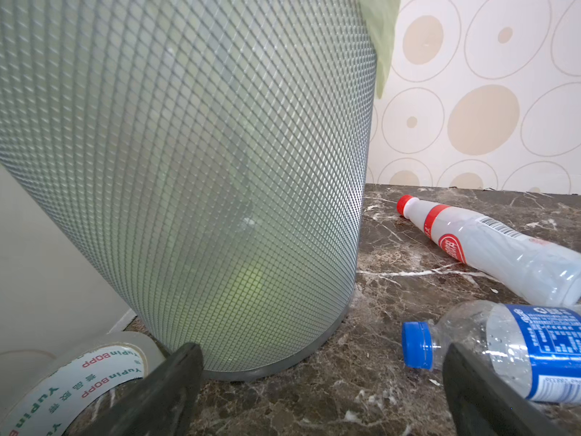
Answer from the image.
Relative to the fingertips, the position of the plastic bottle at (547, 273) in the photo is higher.
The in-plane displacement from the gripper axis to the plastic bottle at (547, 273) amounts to 18.9 cm right and 4.1 cm down.
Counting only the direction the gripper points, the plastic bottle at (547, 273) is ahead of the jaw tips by 9.8 cm.
